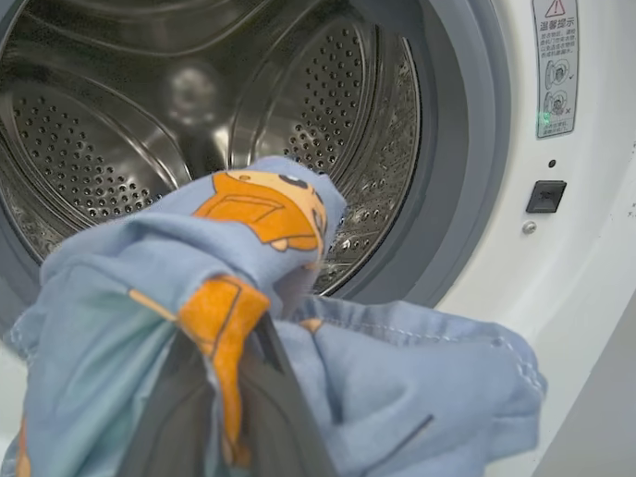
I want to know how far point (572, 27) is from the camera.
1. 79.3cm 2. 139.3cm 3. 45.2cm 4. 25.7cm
4
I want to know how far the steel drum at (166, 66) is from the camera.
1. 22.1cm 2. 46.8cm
2
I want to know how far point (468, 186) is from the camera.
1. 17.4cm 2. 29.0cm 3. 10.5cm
2
